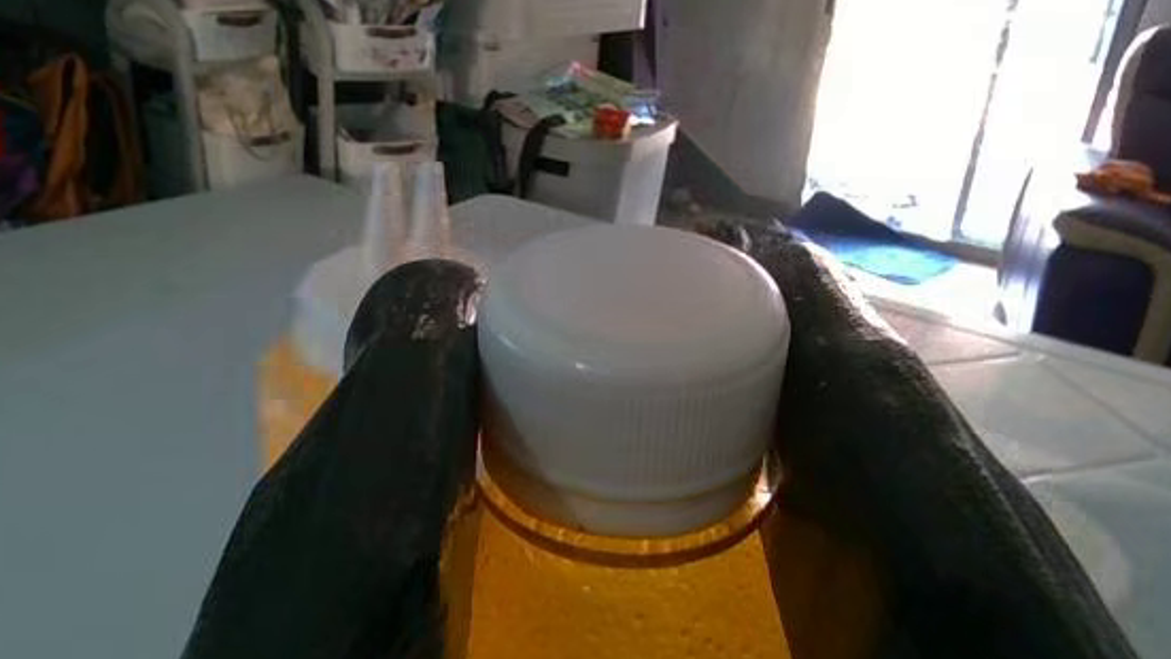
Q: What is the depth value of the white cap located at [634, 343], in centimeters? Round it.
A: The depth is 7 cm.
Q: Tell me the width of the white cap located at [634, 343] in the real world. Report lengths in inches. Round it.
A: 1 in, roughly.
